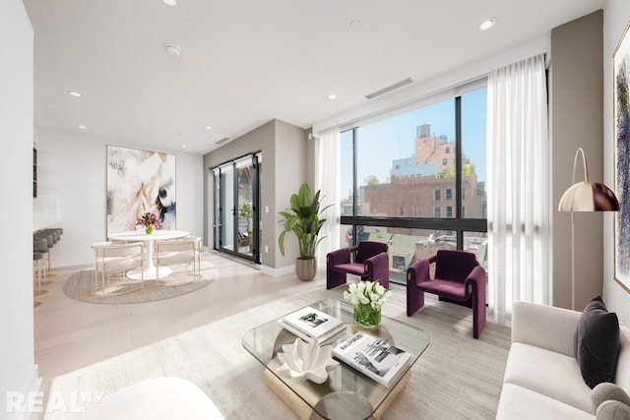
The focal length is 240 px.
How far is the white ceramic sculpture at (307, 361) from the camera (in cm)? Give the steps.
Opposite edges: (278, 362), (338, 362)
Real span ≈ 36.3 cm
Span in pixels = 338 - 278 = 60 px
Depth = focal length · real span / span in pixels = 240 · 36.3 / 60 = 145.2 cm
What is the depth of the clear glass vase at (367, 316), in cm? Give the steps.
Opposite edges: (353, 316), (381, 316)
Real span ≈ 21.5 cm
Span in pixels = 381 - 353 = 28 px
Depth = focal length · real span / span in pixels = 240 · 21.5 / 28 = 184.3 cm
